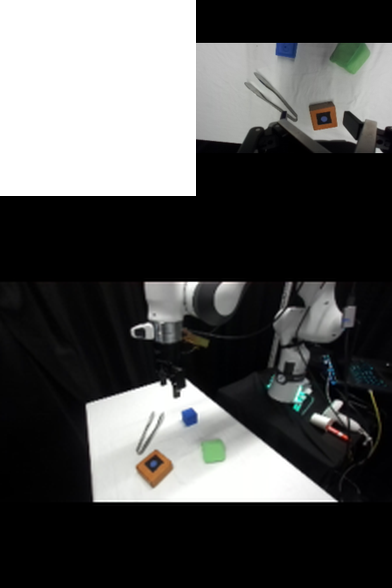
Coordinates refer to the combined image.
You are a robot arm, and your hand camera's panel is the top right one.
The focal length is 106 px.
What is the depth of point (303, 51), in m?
0.34
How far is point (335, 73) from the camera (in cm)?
35.9
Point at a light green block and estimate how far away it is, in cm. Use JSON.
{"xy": [350, 56], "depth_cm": 30.2}
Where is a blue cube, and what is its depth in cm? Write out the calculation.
Pixel: (286, 49)
Edges: (276, 50), (296, 50)
Apparent span = 296 - 276 = 20 px
Actual span ≈ 5.6 cm
Depth = focal length · actual span / apparent span = 106 · 5.6 / 20 = 29.7 cm
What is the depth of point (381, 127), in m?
0.43
